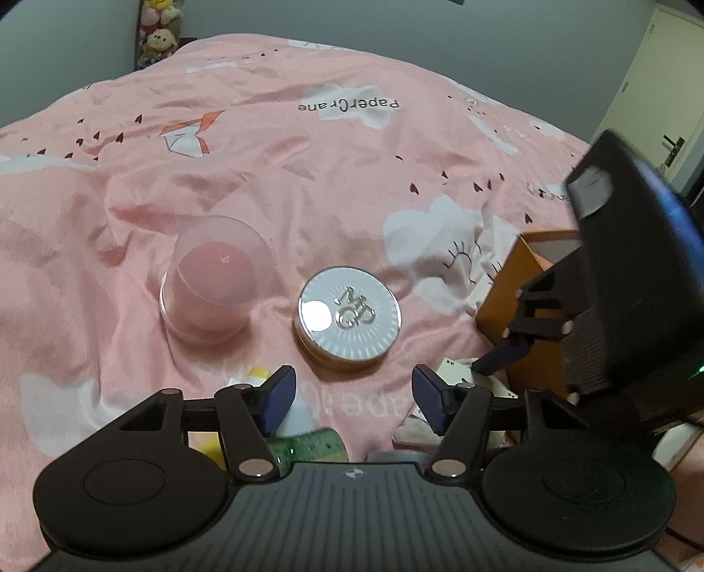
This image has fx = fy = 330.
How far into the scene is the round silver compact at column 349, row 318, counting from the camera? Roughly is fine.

The round silver compact at column 349, row 318 sits about 0.22 metres away.

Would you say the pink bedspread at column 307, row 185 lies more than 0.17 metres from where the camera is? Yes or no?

Yes.

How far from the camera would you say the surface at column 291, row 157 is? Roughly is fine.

Around 0.29 metres.

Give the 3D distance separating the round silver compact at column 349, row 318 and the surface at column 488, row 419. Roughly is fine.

0.15 metres

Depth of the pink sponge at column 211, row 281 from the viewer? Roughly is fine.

It's about 0.17 metres away.

